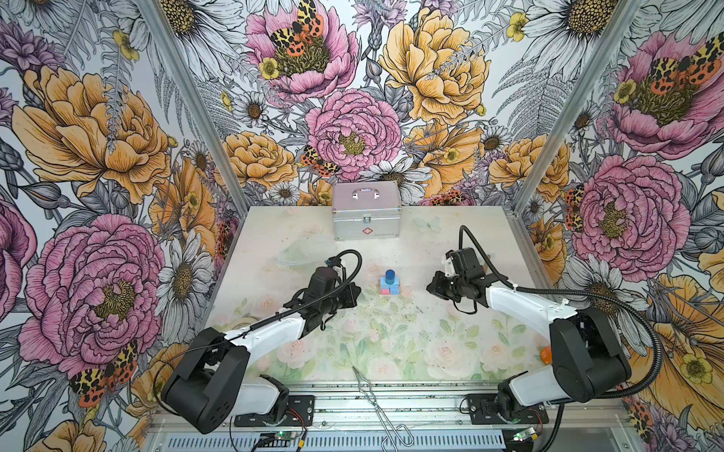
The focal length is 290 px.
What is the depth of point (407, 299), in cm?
96.1
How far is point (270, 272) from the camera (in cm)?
103.0
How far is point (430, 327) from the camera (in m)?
0.908
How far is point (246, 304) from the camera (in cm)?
94.5
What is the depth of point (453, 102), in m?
0.930
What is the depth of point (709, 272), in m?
0.577
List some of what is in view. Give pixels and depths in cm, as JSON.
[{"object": "silver aluminium case", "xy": [360, 212], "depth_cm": 103.2}, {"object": "metal wire tongs", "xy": [402, 436], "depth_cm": 72.1}]
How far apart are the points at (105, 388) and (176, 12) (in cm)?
90.9
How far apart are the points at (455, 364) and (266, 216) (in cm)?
89.9
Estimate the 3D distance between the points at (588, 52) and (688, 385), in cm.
88.0
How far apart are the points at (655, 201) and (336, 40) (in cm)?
90.9
